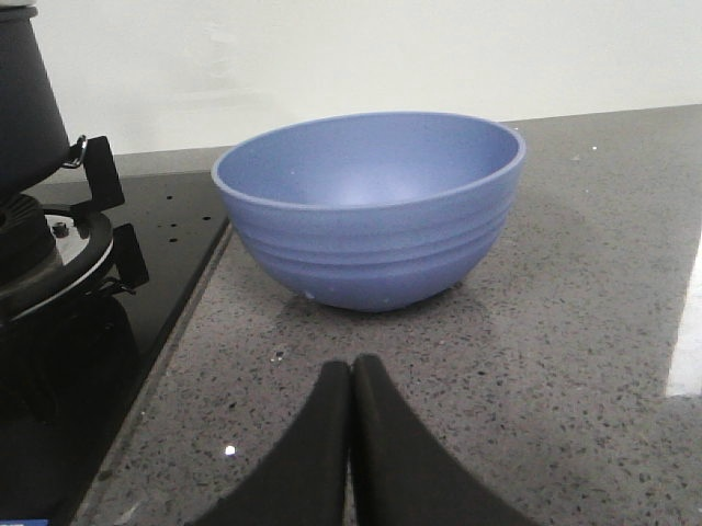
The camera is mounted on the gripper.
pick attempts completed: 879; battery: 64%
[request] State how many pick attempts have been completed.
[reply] 879 pick attempts
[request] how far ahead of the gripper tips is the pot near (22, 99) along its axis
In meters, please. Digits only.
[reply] 0.19
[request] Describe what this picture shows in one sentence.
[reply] A periwinkle blue bowl sits on a speckled stone counter beside a black cooktop with dark cookware at the left, with a dark gripper at the bottom.
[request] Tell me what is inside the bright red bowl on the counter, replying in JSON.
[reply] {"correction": "The bowl on the counter is periwinkle blue, not bright red.", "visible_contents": null}
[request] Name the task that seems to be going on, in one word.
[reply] Grasping
